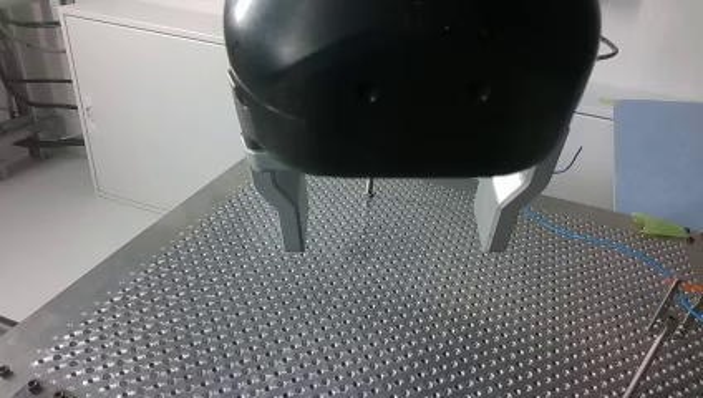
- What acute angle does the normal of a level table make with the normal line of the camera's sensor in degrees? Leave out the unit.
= 60
